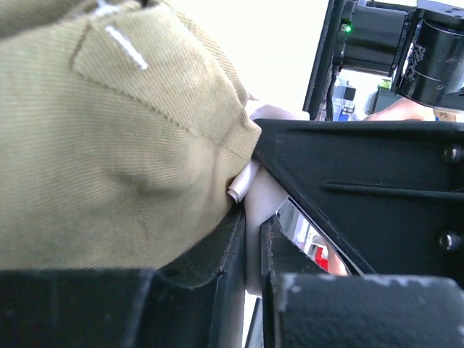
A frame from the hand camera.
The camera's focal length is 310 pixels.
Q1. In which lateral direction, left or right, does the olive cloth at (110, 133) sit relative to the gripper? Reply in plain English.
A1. In the photo, the olive cloth at (110, 133) is found to the left of the gripper.

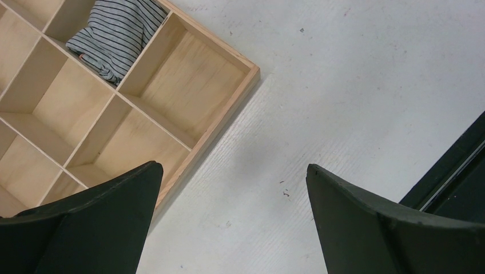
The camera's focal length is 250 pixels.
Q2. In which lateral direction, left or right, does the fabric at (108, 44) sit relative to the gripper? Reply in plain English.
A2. In the photo, the fabric at (108, 44) is found to the left of the gripper.

